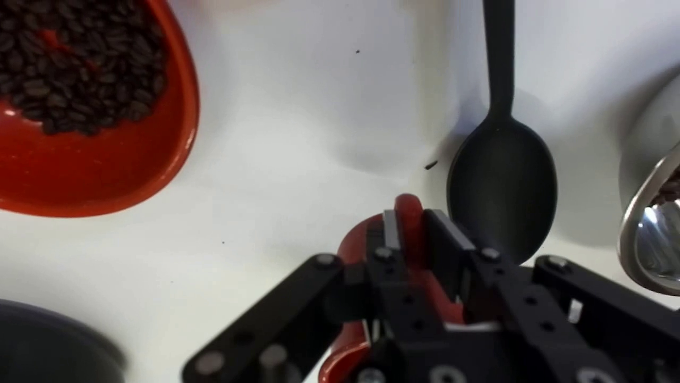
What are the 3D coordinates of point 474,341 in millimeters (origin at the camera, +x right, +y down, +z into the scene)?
(32, 35, 92)

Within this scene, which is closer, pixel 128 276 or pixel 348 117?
pixel 348 117

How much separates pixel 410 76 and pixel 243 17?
10.0cm

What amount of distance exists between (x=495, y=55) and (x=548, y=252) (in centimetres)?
22.2

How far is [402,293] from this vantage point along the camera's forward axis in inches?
3.91

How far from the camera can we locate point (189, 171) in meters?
0.267

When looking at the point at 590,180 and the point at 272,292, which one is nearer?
the point at 272,292

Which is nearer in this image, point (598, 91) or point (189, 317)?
point (598, 91)

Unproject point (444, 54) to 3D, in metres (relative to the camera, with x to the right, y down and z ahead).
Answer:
(0.061, -0.079, 0.226)

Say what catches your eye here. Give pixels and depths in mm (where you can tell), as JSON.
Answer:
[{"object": "red cup", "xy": [354, 241]}, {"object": "wide red bowl", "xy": [128, 178], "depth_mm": 213}, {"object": "black spoon", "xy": [502, 186], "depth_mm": 254}]

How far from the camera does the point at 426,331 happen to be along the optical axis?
3.42 inches

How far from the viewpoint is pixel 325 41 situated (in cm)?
21.7

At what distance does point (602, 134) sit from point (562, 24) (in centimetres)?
9.2

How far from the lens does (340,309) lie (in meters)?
0.118

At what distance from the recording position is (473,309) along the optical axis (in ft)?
0.420

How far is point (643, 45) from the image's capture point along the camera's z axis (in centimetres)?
23.1

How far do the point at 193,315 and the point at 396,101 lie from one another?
28.4 cm

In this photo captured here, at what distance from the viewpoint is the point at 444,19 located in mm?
214
